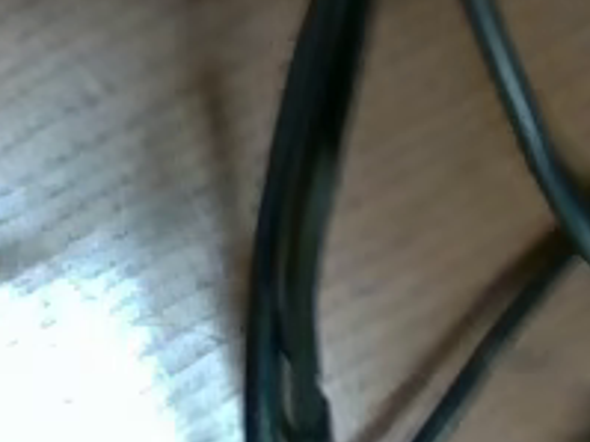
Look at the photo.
### camera to point (529, 295) distance pls
(a) 5.0 inches (b) 10.0 inches (c) 14.1 inches (d) 7.1 inches
d

### Under 3 inches from the camera, point (300, 161)?
(a) No (b) Yes
a

### Which has the lower depth value, point (19, 152) or point (520, 307)?
(a) point (19, 152) (b) point (520, 307)
a

